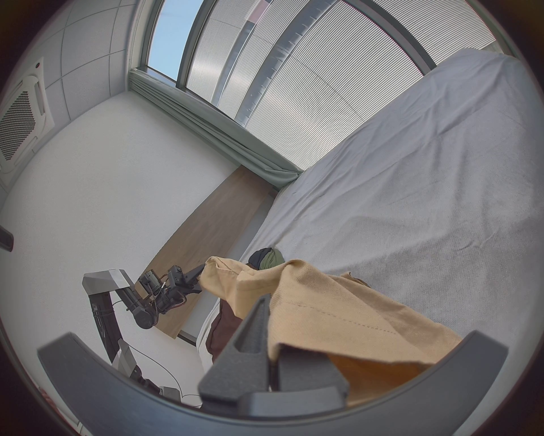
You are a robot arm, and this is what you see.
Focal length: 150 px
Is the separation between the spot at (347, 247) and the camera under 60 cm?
yes

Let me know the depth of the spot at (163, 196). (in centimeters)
About 96.8 cm.

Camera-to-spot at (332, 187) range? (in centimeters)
It's roughly 57.5 cm from the lens.

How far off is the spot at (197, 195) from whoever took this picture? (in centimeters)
About 111.5 cm.

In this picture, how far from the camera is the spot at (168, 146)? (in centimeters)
Somewhere near 113.5 cm.

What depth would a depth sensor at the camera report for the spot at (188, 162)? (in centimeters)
I'd say 118.6 cm.

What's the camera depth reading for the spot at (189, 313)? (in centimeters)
73.4 cm.

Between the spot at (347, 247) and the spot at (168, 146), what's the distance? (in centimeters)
About 160.5 cm.

